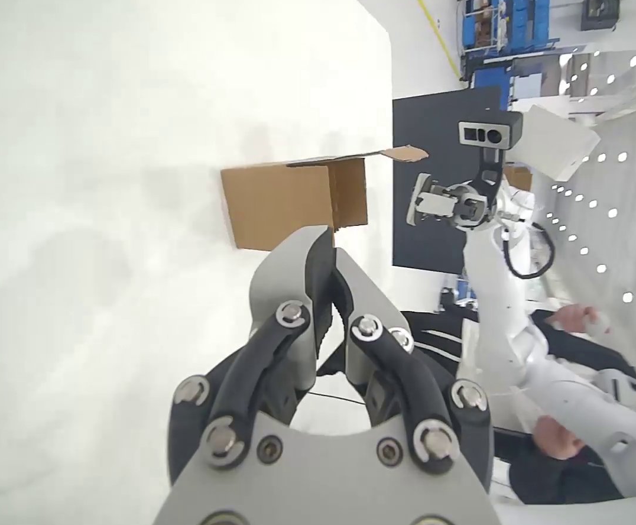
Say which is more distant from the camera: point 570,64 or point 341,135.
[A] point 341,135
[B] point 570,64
B
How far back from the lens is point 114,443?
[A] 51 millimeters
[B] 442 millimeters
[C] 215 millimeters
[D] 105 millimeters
C
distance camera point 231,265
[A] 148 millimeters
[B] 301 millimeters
B
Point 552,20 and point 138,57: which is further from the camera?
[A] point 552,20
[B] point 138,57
A
